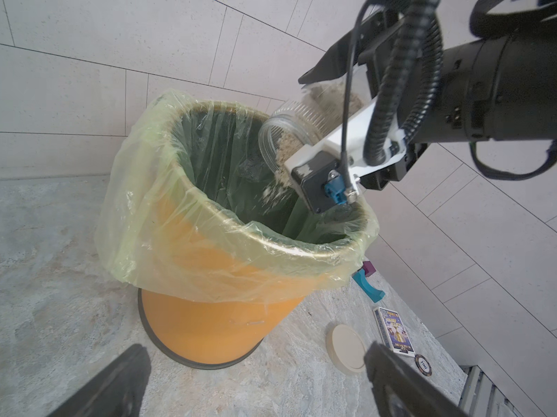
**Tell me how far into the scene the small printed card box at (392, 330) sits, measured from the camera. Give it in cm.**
52.1 cm.

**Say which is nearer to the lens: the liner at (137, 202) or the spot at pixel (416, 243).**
Going with the liner at (137, 202).

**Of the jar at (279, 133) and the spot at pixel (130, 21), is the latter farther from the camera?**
Yes.

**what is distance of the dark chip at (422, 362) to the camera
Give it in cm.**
Roughly 51.7 cm from the viewpoint.

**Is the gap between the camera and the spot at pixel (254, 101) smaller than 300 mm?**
No.

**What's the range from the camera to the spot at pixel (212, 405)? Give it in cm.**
Close to 29.1 cm.

